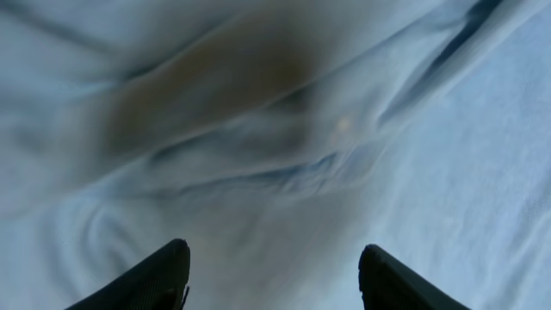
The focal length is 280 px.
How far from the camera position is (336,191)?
0.475 feet

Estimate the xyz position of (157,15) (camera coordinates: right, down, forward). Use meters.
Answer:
(-0.049, -0.057, 0.113)

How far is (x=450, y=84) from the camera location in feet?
0.403

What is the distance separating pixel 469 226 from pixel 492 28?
100 mm

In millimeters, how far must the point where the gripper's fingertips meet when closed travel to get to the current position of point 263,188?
52

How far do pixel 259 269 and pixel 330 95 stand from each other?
109 mm

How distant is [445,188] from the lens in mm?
143

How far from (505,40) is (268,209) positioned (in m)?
0.131

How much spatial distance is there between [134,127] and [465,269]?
20.0cm

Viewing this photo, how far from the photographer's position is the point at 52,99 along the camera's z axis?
128mm

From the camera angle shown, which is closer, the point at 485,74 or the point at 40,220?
the point at 485,74

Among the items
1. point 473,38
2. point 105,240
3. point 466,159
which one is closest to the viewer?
point 473,38

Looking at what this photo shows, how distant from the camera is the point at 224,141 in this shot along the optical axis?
13.5cm

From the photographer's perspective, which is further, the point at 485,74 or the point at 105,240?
the point at 105,240

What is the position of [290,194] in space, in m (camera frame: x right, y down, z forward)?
(0.007, 0.020, 0.146)

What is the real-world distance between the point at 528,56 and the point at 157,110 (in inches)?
6.46

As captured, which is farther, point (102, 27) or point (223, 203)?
point (223, 203)

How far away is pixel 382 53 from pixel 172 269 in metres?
0.114

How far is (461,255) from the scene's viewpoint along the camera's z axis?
0.527 ft

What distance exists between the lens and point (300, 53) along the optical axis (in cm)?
11.9

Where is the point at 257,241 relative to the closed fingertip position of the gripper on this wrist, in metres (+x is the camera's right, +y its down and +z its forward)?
(-0.010, 0.015, 0.063)

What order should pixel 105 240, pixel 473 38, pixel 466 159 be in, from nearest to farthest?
1. pixel 473 38
2. pixel 466 159
3. pixel 105 240

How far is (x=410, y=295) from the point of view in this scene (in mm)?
62

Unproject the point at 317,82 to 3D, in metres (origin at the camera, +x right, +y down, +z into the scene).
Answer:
(0.018, -0.032, 0.123)

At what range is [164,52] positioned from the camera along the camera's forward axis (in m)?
0.119

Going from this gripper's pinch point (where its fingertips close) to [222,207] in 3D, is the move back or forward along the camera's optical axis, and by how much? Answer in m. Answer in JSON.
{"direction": "forward", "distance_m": 0.054}

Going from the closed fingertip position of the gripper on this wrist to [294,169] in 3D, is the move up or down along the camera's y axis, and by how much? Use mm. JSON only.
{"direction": "up", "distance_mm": 27}
